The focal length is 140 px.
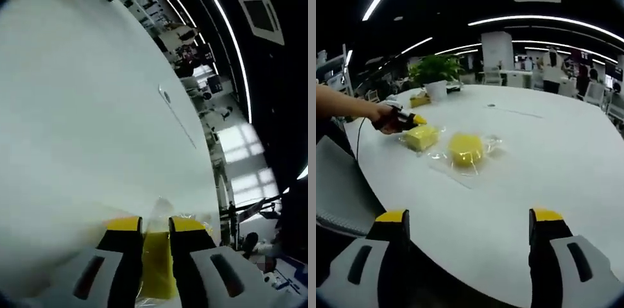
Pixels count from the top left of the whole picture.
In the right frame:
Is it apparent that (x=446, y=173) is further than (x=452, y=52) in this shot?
No

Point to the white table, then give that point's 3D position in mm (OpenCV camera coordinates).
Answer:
(544, 161), at (174, 18, 283)

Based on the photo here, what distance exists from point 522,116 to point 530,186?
1.137 feet

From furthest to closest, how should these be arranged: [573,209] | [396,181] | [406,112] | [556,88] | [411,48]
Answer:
[411,48] > [556,88] > [406,112] > [396,181] > [573,209]

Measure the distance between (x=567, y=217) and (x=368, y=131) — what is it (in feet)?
2.84

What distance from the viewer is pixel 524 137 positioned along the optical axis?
372mm

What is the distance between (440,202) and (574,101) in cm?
102.3

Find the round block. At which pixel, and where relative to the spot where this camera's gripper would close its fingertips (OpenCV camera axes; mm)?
(465, 149), offset (-19, -64, 162)

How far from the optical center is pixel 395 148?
403 mm

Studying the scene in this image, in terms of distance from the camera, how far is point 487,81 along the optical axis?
3122mm

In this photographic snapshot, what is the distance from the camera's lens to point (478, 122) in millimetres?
483

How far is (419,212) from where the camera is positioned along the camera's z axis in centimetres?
21.3

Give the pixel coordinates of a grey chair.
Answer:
[335,192]

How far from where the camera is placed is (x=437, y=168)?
0.999 ft

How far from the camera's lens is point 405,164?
32.8 centimetres

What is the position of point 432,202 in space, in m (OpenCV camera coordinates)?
(-0.067, 0.089, 0.229)

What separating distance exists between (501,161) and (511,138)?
10.3cm

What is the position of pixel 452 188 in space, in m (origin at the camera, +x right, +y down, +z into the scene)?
(-0.034, 0.066, 0.255)

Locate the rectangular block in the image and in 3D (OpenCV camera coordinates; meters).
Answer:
(421,136), at (-0.136, -0.047, 0.357)

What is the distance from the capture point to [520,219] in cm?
18.6

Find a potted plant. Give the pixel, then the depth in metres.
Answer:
(434, 69), 0.708 metres

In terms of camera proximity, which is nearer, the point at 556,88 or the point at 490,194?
the point at 490,194
